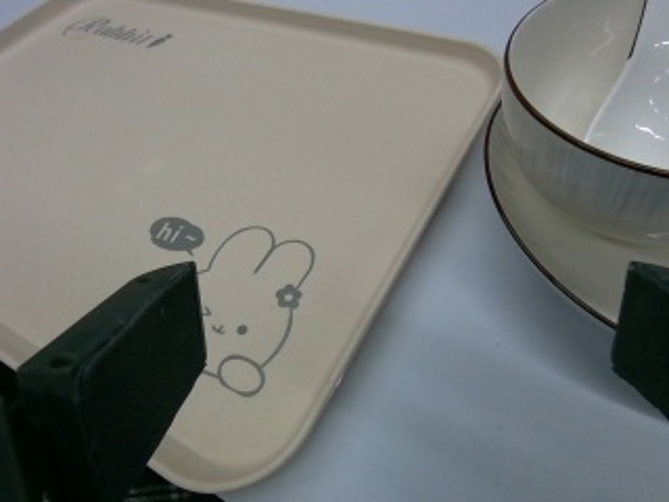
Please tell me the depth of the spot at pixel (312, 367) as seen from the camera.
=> That's 17.5 cm.
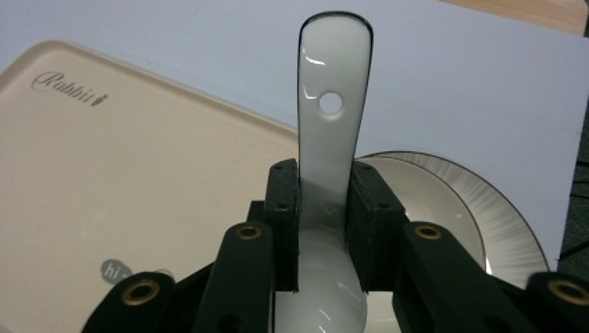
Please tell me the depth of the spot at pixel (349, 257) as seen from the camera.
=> That's 9.4 cm.
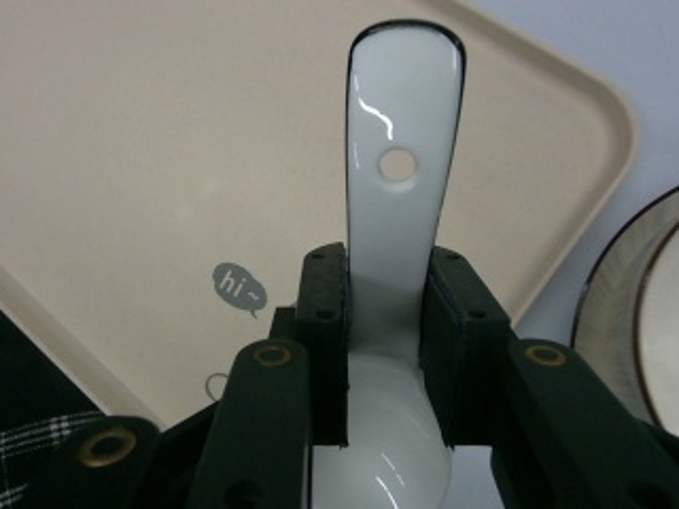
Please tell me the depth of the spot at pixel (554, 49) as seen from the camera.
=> That's 21.6 cm.
